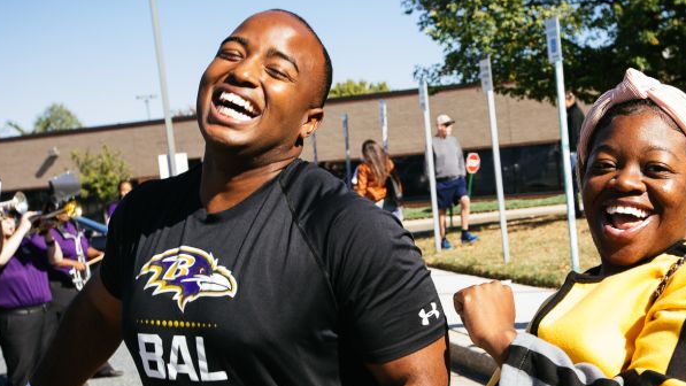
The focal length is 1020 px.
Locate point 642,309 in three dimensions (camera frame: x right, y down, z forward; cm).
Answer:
(53, 21, 176)

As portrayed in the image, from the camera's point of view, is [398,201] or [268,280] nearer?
[268,280]

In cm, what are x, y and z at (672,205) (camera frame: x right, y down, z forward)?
(62, 2, 187)

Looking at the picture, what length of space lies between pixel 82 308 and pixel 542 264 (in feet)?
35.0

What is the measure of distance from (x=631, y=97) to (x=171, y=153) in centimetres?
1522

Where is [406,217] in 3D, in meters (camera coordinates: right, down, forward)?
(2.14, 0.83, 34.27)

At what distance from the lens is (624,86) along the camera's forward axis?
6.52 ft

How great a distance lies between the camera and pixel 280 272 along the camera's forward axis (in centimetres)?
213

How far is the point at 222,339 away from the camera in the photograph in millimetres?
2116

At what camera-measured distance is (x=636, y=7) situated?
22331mm

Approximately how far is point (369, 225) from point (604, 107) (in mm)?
543

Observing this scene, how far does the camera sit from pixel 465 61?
24364 millimetres

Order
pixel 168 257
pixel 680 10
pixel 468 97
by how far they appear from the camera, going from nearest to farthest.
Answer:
1. pixel 168 257
2. pixel 680 10
3. pixel 468 97

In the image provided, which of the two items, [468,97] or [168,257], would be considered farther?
[468,97]

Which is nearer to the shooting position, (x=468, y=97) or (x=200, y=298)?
(x=200, y=298)

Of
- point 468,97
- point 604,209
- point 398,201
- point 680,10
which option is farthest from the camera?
point 468,97

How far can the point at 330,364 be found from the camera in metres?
2.14

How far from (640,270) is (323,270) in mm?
656

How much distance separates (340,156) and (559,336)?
151 ft

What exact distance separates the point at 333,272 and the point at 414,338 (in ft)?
0.71

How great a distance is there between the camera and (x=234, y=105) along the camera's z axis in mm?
2269

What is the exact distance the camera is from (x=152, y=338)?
2.22 meters

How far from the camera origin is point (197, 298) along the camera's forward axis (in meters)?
2.17
